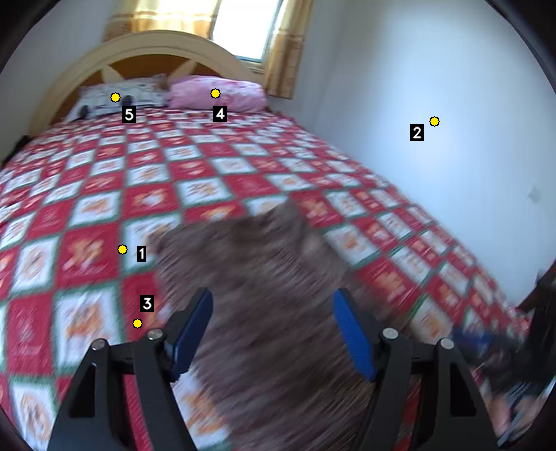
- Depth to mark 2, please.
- 84.8cm
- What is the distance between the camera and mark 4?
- 94.2cm
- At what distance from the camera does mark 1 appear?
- 22.2cm
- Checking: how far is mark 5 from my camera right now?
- 73.4cm
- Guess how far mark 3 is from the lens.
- 16.3cm
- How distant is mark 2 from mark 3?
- 149.6cm
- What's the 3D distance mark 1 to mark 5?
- 114.8cm
